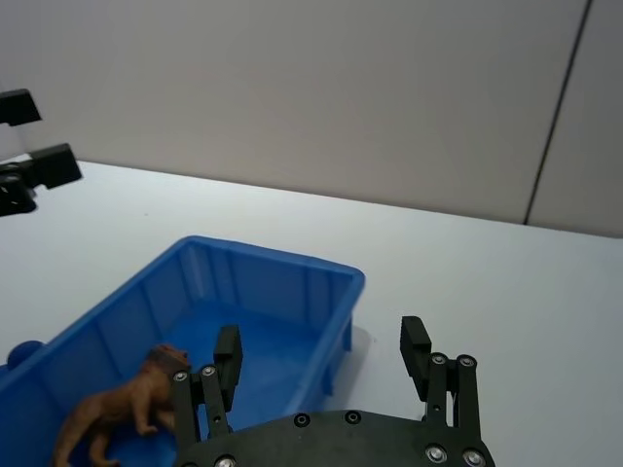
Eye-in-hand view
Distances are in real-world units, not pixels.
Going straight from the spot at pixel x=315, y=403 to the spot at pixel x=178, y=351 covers twelve centimetres.
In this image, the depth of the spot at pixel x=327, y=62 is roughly forty-nine centimetres.
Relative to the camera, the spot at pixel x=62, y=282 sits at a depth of forty-four centimetres.
